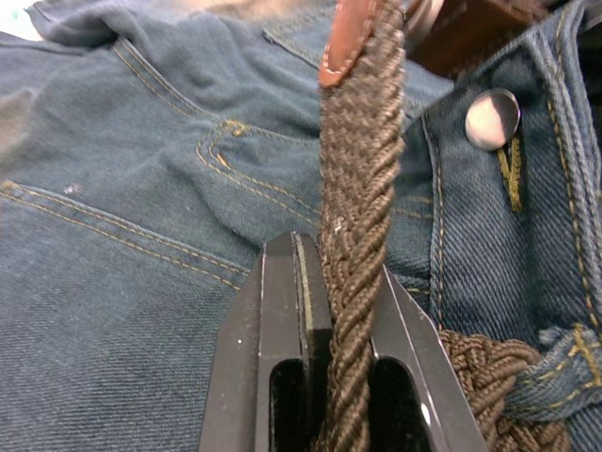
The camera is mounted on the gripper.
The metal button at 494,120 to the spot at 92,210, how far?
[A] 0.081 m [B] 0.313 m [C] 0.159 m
[C] 0.159 m
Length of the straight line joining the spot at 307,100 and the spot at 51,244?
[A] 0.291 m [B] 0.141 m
[B] 0.141 m
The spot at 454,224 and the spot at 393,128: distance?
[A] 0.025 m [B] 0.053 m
[B] 0.053 m
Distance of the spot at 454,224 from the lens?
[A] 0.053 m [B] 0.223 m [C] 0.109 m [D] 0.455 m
[C] 0.109 m
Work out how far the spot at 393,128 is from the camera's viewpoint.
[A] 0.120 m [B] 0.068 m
[B] 0.068 m
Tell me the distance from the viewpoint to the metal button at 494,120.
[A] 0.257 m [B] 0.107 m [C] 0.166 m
[B] 0.107 m
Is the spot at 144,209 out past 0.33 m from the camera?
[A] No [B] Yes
[A] No
